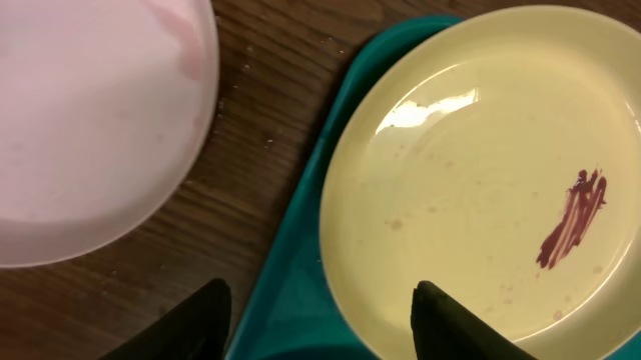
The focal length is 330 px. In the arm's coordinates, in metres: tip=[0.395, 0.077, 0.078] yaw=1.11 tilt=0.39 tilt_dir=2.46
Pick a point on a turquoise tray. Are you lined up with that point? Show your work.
Turquoise tray: at (292, 326)
Where the gripper would land: (307, 234)
Offset right in the picture ≈ -0.008 m
Offset up in the picture ≈ -0.052 m
Picture right, in the arm's axes = (cos(yaw), sin(yaw)) = (cos(1.11), sin(1.11)) = (0.445, 0.896)
Picture up, in the arm's axes = (-sin(yaw), cos(yaw)) = (-0.896, 0.445)
Move = offset right × picture right + offset up × picture up = -0.008 × (0.445, 0.896) + (-0.052) × (-0.896, 0.445) = (0.043, -0.030) m
New position = tip + move = (0.395, 0.077) + (0.043, -0.030) = (0.438, 0.047) m
Length of the move = √(0.043² + (-0.030)²) = 0.052 m
Lined up (within 0.02 m)? 0.052 ≥ 0.02, so no
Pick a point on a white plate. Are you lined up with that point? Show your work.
White plate: at (502, 109)
Where the gripper would land: (307, 234)
Offset right in the picture ≈ 0.095 m
Offset up in the picture ≈ 0.064 m
Picture right, in the arm's axes = (cos(yaw), sin(yaw)) = (cos(1.11), sin(1.11)) = (0.445, 0.896)
Picture up, in the arm's axes = (-sin(yaw), cos(yaw)) = (-0.896, 0.445)
Move = offset right × picture right + offset up × picture up = 0.095 × (0.445, 0.896) + 0.064 × (-0.896, 0.445) = (-0.015, 0.114) m
New position = tip + move = (0.395, 0.077) + (-0.015, 0.114) = (0.380, 0.191) m
Length of the move = √((-0.015)² + 0.114²) = 0.115 m
Lined up (within 0.02 m)? 0.115 ≥ 0.02, so no
